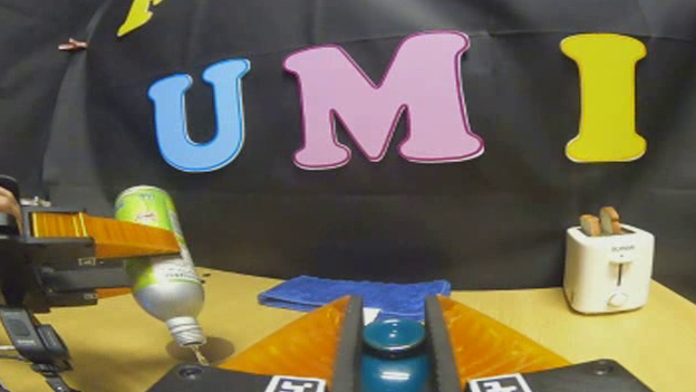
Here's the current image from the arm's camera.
real distance the white toaster at column 608, row 267 to the surface at column 319, row 258: 56.6 centimetres.
camera-to-bottle at column 166, row 284 distance: 26.4 centimetres.
camera depth of the white toaster at column 608, row 267: 35.7 centimetres.
the surface at column 527, row 235 camera depth: 55.2 centimetres.
range to the surface at column 396, row 70: 56.3 centimetres.
the surface at column 309, row 70 range from camera: 62.2 centimetres.
